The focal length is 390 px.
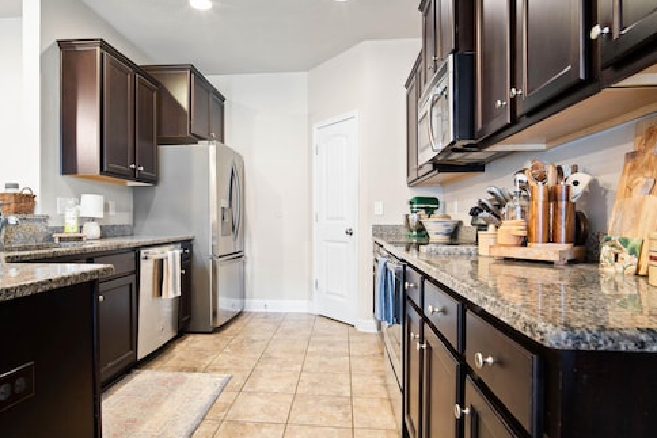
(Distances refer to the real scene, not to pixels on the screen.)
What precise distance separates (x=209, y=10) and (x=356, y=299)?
288 cm

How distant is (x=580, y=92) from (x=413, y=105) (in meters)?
2.33

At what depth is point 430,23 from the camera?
2.34 metres

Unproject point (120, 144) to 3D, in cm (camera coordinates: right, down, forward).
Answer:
(-166, -59, 297)

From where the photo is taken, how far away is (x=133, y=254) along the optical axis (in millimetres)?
2625

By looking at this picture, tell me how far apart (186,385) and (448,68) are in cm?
236

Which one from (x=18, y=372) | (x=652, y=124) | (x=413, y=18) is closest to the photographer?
(x=18, y=372)

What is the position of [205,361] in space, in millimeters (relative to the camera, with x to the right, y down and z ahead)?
(-934, 1080, 2849)

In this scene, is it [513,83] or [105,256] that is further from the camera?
[105,256]

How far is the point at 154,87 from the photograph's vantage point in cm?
359

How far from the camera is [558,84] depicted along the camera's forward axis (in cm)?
114

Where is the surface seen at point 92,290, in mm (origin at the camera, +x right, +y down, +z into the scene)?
(-698, 213, 1092)

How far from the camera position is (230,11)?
10.6 feet

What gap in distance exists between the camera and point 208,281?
3.54 m

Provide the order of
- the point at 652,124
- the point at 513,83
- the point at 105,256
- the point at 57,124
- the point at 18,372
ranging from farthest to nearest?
the point at 57,124 > the point at 105,256 > the point at 513,83 > the point at 652,124 > the point at 18,372

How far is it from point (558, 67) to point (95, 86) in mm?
2866

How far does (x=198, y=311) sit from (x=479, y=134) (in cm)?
284

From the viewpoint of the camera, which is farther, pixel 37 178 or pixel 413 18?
pixel 413 18

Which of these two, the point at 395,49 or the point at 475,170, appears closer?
the point at 475,170

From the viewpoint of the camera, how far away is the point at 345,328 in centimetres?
378

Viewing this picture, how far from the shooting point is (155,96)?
11.9ft

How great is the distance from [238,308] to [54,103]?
256cm

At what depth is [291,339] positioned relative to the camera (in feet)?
11.2
